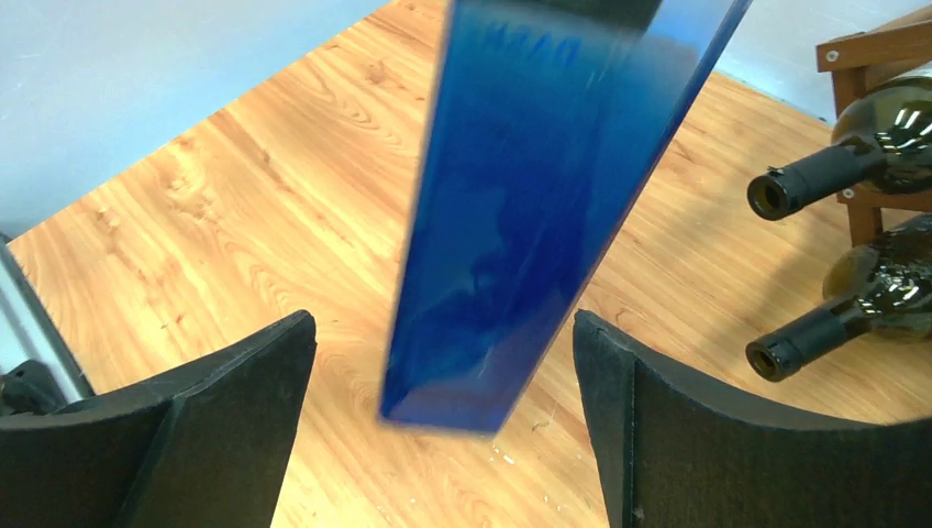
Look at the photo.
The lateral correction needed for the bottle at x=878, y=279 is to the right.
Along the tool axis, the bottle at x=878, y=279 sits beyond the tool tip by 4 inches.
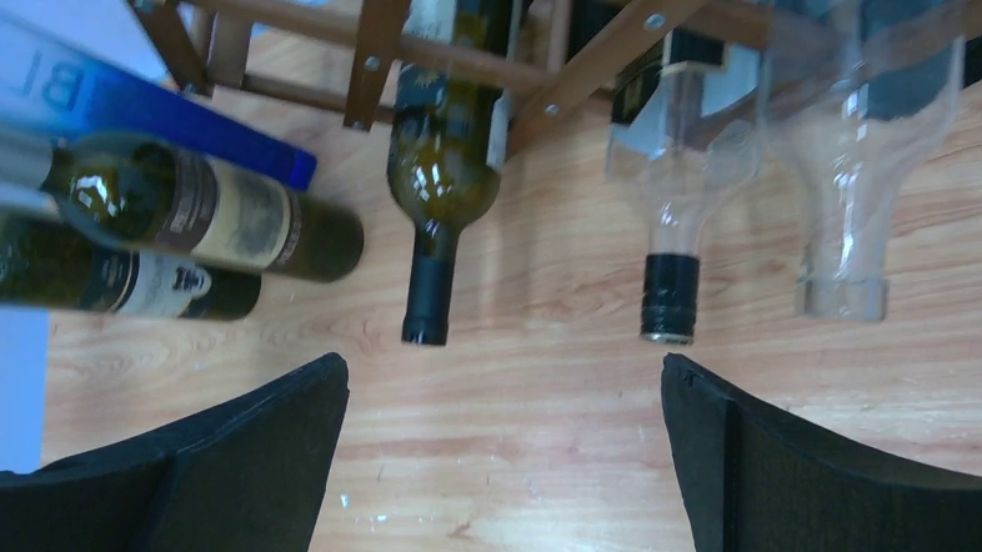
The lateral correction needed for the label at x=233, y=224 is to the left.
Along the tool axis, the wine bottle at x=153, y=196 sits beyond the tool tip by 7 inches.
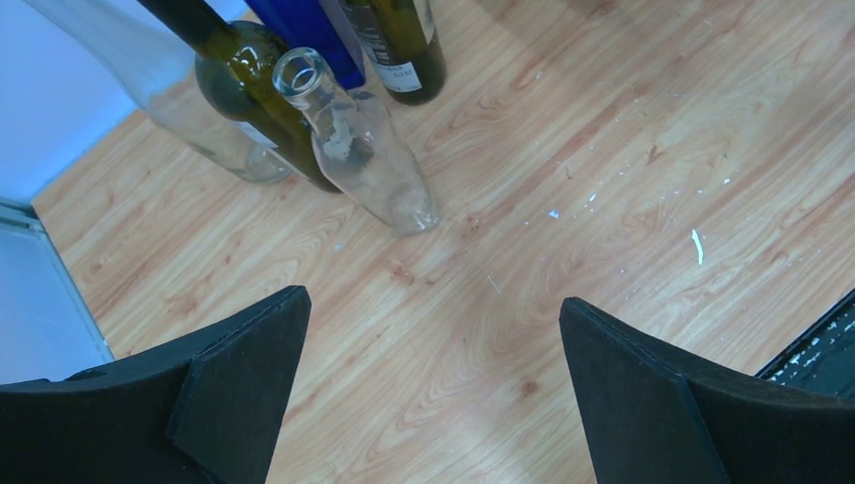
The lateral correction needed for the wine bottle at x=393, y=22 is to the left.
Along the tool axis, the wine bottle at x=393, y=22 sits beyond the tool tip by 12 inches.
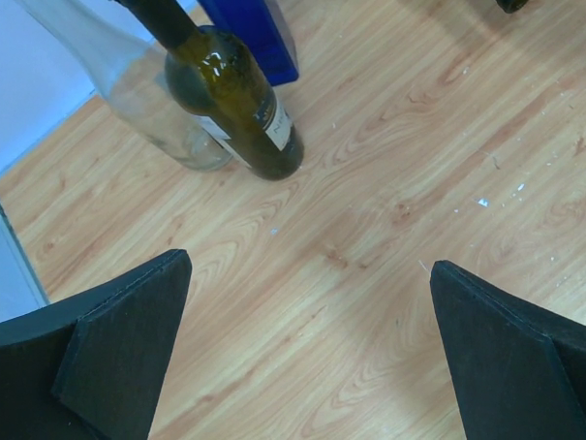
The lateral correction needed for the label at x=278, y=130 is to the left.
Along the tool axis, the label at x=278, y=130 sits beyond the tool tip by 10 inches.
